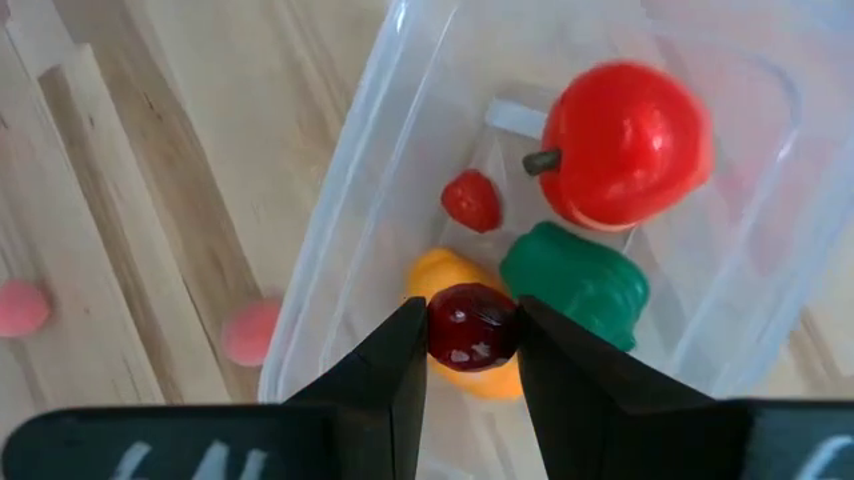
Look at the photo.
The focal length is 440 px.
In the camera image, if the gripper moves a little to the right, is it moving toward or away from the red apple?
toward
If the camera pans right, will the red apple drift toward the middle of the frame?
yes
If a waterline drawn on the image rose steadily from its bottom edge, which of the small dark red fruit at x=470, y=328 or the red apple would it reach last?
the red apple
